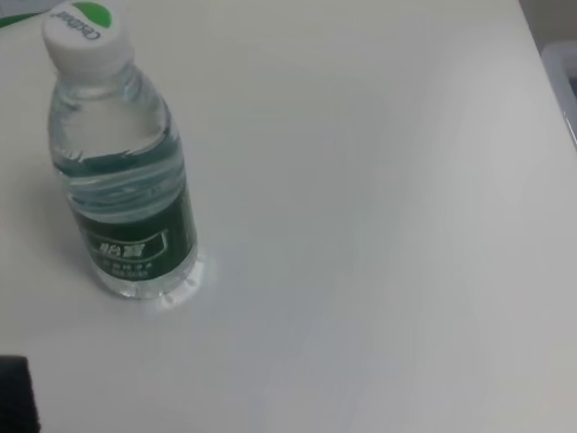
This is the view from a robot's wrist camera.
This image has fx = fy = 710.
Depth of the spot at [444, 309] from the viewer, in cm? Write numbers in words.
forty-two centimetres
What depth would a depth sensor at the camera report for the spot at [10, 261], in cm? Write numbers in words.
forty-four centimetres
What's the camera depth reading for the spot at [104, 196], in cm? Write numbers in words.
thirty-four centimetres
How far from the camera would you say the spot at [116, 284] is, in cm? Write numbers in words.
forty-one centimetres
Which one's nearer, the spot at [184, 242] or the spot at [434, 113]?
the spot at [184, 242]
So how far away from us is the spot at [63, 302] in this picture, in cm? Write numbers in words.
forty-two centimetres
